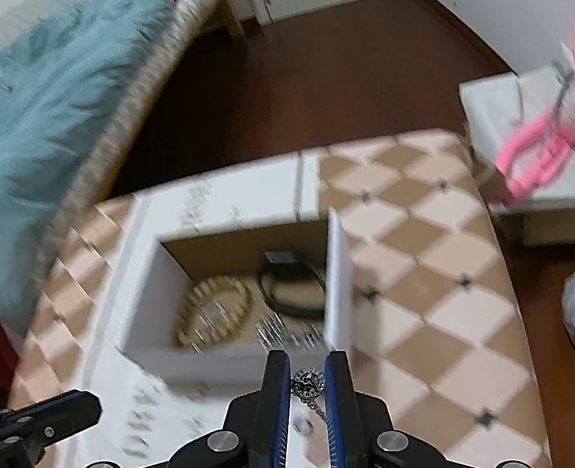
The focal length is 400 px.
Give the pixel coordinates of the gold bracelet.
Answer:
[215, 316]

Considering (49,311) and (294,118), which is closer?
(49,311)

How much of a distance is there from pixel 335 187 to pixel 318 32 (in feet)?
5.823

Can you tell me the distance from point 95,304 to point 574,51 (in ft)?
3.070

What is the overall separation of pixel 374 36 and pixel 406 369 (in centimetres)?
177.7

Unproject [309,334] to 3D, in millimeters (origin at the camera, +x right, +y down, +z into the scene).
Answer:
(18, 84, 331)

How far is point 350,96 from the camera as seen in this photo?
4.587 feet

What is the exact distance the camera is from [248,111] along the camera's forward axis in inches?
60.31

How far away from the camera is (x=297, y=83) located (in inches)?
61.87

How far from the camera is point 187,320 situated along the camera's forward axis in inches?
14.98

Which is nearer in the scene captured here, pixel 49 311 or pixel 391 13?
pixel 49 311

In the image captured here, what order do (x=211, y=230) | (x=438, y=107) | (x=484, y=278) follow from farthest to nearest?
(x=438, y=107) → (x=211, y=230) → (x=484, y=278)

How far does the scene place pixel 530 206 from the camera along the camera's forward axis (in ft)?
2.084

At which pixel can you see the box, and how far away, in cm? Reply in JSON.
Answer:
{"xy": [205, 358], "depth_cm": 28.1}

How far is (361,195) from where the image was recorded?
1.384ft

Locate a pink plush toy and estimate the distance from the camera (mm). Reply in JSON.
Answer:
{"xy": [570, 124], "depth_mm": 643}

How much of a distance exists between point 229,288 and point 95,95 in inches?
24.53

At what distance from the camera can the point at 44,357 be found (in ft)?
1.362

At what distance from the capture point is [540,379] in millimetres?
593

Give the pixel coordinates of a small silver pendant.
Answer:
(309, 383)

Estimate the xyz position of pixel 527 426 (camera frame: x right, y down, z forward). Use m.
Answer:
(0.171, 0.135, 0.224)
